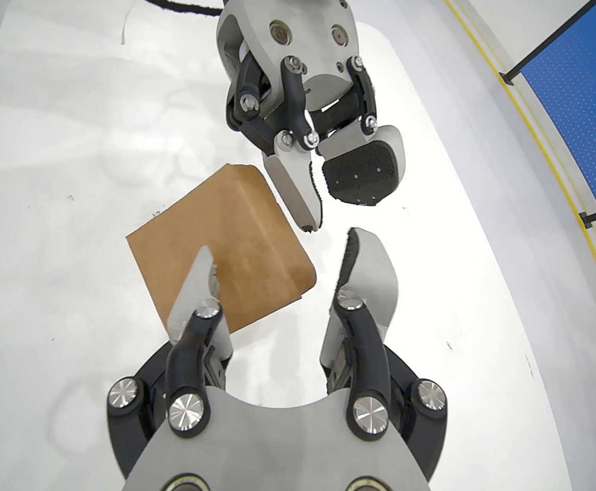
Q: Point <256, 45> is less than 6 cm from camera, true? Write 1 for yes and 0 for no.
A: 0
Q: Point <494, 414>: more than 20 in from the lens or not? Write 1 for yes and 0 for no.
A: 0
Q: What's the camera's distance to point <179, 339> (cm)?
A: 8
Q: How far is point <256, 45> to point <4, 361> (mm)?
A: 271
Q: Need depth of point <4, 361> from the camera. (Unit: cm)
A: 16
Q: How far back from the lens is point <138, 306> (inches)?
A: 8
